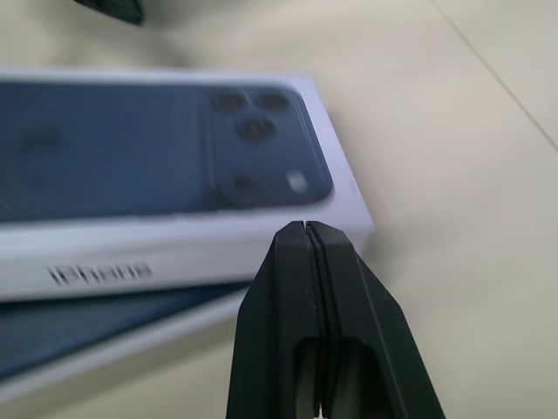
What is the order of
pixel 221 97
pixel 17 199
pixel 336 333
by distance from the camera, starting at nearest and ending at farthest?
pixel 336 333
pixel 17 199
pixel 221 97

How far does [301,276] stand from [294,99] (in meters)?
0.110

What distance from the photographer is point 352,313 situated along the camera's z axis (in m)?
0.061

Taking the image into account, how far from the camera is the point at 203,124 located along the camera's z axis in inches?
5.39

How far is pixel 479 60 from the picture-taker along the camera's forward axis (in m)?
0.234

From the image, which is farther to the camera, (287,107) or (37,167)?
(287,107)

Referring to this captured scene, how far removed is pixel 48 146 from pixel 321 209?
0.321 ft

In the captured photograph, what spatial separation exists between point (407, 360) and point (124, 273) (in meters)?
0.089

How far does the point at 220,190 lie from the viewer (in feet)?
0.391

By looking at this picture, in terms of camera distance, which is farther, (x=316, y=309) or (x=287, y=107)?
(x=287, y=107)

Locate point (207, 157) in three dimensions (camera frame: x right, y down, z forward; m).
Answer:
(-0.024, -0.019, 0.127)

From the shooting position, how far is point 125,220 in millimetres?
105

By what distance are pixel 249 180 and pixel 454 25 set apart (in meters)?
0.223

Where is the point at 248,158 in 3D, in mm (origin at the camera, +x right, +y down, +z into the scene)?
(-10, -20, 132)

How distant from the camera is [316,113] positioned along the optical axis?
15.7 centimetres

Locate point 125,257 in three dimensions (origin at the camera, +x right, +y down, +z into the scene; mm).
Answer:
(-45, 15, 105)

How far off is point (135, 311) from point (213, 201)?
48 millimetres

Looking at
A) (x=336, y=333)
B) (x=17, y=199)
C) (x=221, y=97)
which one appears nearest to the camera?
(x=336, y=333)

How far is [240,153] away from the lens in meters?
0.132

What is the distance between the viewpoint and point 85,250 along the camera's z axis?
3.96 inches

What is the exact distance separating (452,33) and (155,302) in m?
0.263

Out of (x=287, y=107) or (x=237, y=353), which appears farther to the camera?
(x=287, y=107)

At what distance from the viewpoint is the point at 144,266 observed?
110mm
